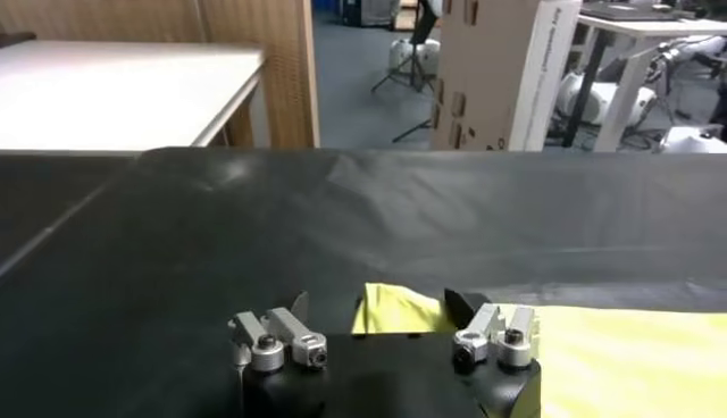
How far does the spot at (173,22) lie from the point of view of this shot? (in cm)
103.1
Could you work out the distance between the spot at (477,227) and the spot at (503,209)? (in cm)
3.7
Depth to the spot at (503,209), please. (in cm)
30.6
